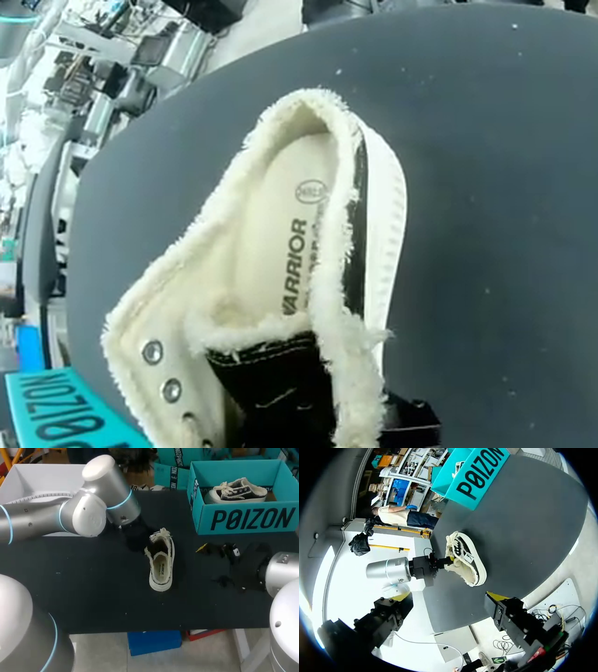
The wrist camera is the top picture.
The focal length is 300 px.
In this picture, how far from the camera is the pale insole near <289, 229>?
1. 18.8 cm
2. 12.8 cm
2
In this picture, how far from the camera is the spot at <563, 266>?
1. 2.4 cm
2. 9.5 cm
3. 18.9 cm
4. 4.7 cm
2
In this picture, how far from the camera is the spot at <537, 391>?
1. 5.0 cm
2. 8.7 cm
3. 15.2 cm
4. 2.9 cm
2
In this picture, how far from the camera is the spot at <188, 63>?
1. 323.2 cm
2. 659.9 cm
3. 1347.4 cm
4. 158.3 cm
4
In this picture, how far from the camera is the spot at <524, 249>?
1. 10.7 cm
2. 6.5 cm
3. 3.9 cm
1
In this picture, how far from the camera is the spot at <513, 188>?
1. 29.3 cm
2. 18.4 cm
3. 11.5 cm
3
